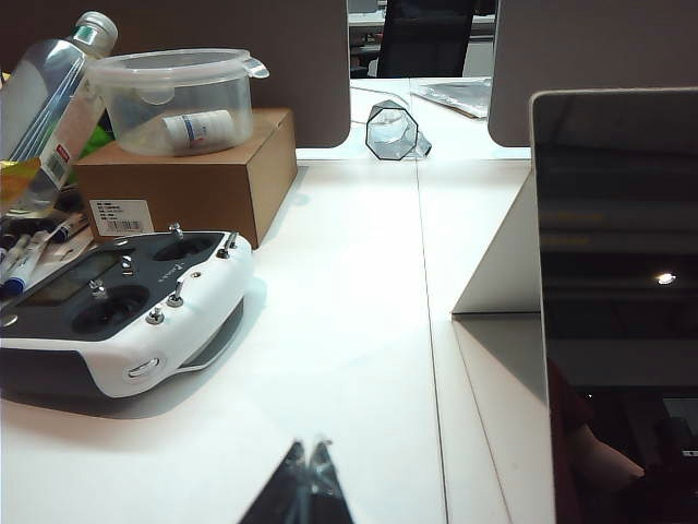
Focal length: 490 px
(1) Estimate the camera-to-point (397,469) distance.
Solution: 0.276 m or so.
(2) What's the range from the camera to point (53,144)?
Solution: Maybe 0.479 m.
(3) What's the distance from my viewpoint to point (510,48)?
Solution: Close to 0.661 m.
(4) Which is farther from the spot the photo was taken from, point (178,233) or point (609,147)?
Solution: Point (178,233), I'd say.
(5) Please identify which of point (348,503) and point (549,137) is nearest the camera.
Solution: The closer one is point (549,137).
